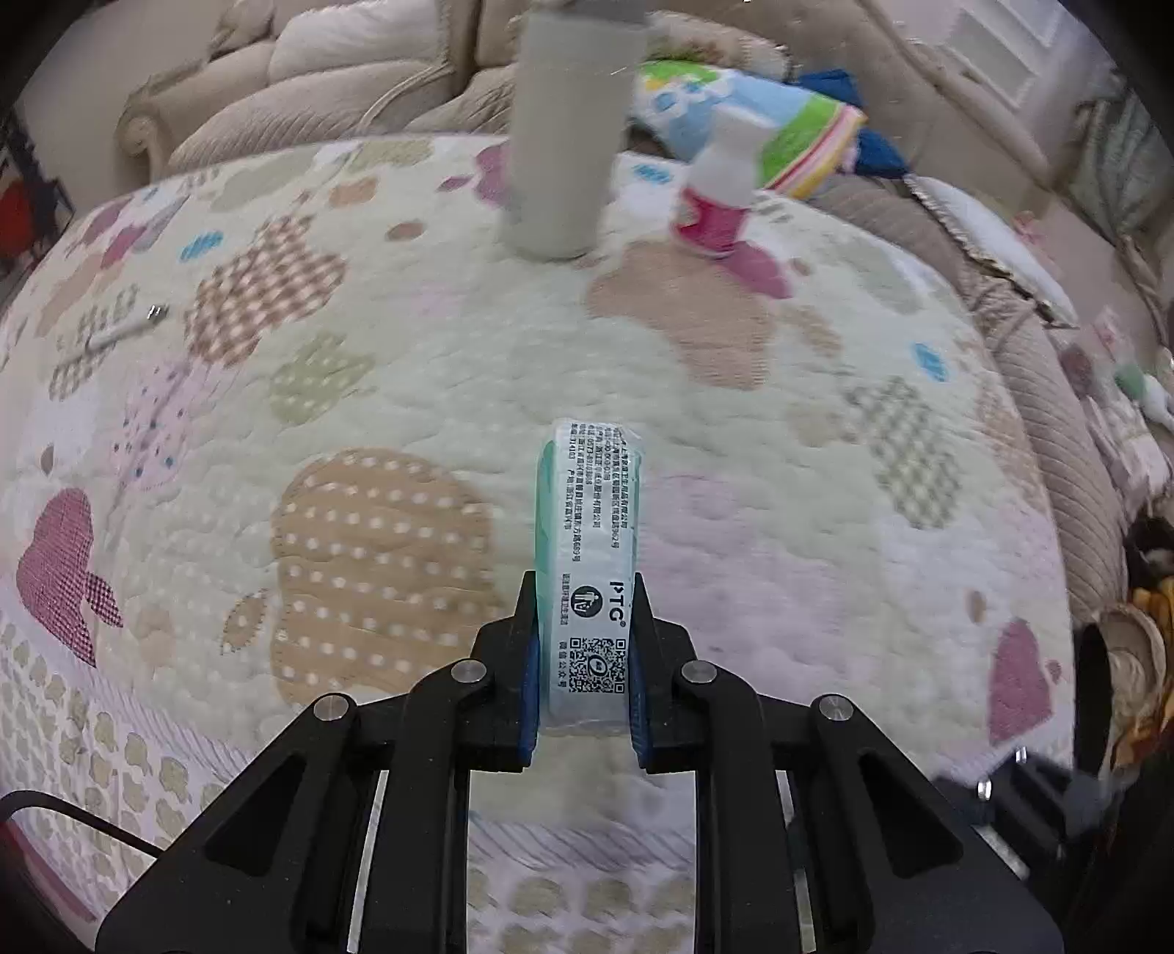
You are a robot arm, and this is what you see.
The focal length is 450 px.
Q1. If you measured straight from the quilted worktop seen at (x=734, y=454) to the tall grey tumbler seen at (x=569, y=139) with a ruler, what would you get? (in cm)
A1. 17.8

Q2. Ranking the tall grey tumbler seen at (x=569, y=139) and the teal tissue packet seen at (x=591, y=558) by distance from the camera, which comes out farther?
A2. tall grey tumbler

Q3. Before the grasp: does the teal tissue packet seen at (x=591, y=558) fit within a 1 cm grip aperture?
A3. nope

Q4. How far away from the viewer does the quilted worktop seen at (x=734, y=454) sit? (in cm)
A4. 20.5

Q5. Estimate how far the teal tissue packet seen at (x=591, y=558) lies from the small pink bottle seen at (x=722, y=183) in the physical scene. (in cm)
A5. 25.8

